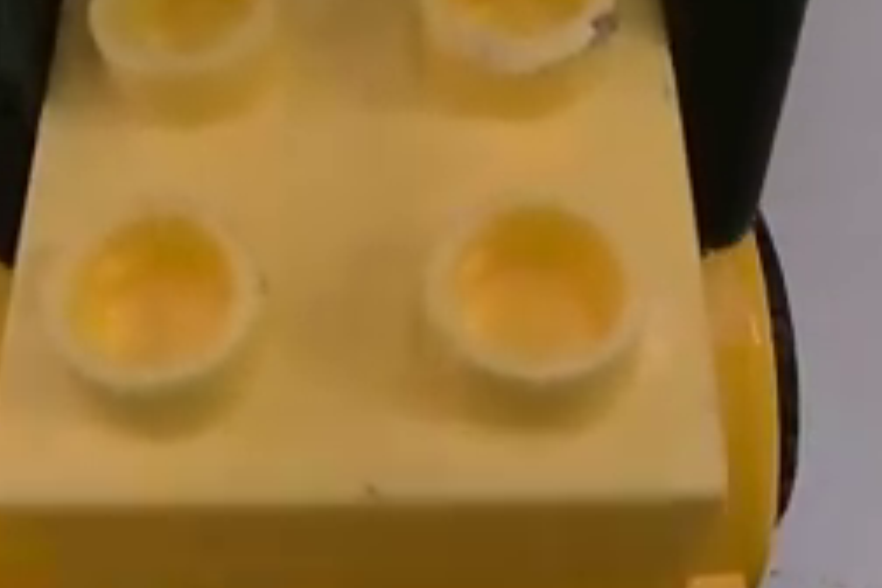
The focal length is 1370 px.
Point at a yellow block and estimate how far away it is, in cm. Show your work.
Pixel: (355, 344)
Opposite edges: (20, 267), (695, 239)
Span in pixels = √((695 − 20)² + (267 − 239)²) = 676 px
Physical span ≈ 3.3 cm
Distance = focal length × physical span / span in pixels = 1370 × 3.3 / 676 = 6.7 cm
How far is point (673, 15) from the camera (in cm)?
7.2
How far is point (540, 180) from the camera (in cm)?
6.7
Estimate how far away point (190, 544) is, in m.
0.06
